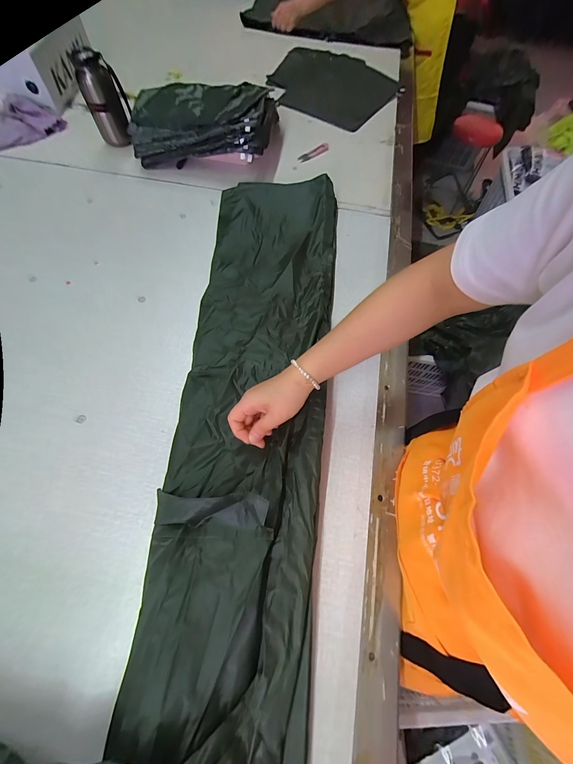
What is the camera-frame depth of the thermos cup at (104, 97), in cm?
70.4
